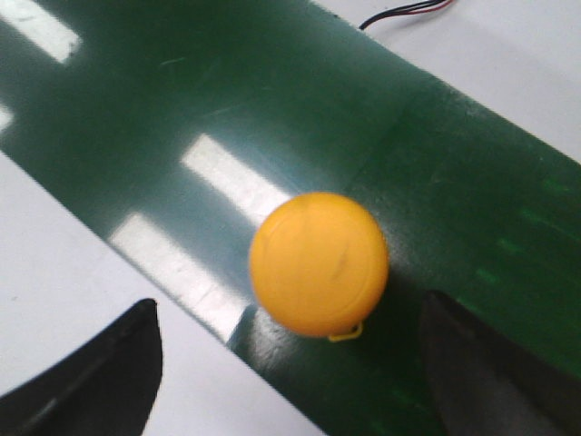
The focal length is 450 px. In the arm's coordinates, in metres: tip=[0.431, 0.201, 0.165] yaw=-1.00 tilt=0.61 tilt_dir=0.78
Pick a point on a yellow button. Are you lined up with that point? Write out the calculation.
Yellow button: at (320, 256)
Where the gripper would land, going straight down: (300, 329)
Error right in the picture: about 0.006 m
Error up in the picture: about 0.019 m
Picture right, in the arm's axes = (cos(yaw), sin(yaw)) = (cos(-1.00), sin(-1.00)) = (0.540, -0.841)
Picture up, in the arm's axes = (-sin(yaw), cos(yaw)) = (0.841, 0.540)
Move = error right * picture right + error up * picture up = 0.006 * (0.540, -0.841) + 0.019 * (0.841, 0.540) = (0.019, 0.005) m
Goal = tip + move = (0.431, 0.201) + (0.019, 0.005) = (0.450, 0.206) m
Length of the move = sqrt(0.019^2 + 0.005^2) = 0.01965 m
Lined up (within 0.02 m)? 0.01965 < 0.02, so yes
